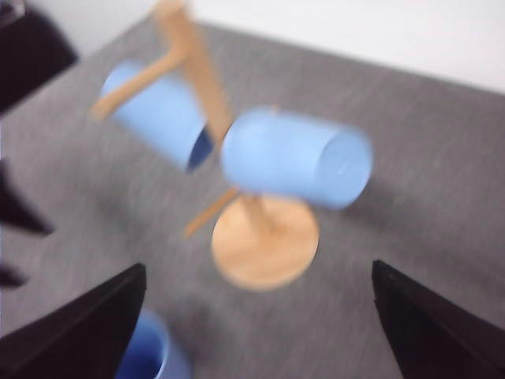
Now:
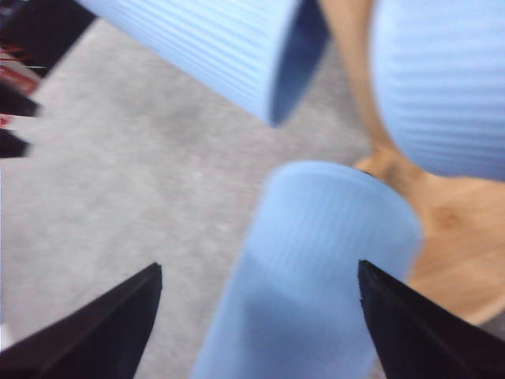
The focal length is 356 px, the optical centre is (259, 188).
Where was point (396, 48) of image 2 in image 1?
[232, 146]
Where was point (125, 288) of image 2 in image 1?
on the gripper
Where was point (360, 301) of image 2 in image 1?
on the gripper
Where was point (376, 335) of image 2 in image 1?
on the gripper
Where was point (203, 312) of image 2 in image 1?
hidden
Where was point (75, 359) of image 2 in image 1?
on the gripper
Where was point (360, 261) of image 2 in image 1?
on the gripper
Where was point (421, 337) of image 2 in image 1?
on the gripper
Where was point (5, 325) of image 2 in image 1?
out of view
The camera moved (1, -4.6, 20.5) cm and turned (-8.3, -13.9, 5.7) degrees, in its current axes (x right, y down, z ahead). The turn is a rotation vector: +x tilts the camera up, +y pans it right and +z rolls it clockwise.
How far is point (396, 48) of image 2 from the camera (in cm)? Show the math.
Same point in image 1: (232, 146)
Lens distortion: small
Without the rotation = (232, 146) rotated by (8.3, 13.9, -5.7) degrees = (313, 90)
Disparity in x = 313 - 396 = -83 px
Pixels from centre = 313 - 259 = 54 px
Depth = (focal length * move right - pixels from centre * move ahead) / disparity = (356 * 1 - 54 * 20.5) / (-83) = (356 - 1107) / (-83) = -751 / (-83) = 9.0 cm
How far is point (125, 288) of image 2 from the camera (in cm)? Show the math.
Same point in image 1: it moves with the camera, so can't triangulate
Estimated depth: about 10.3 cm
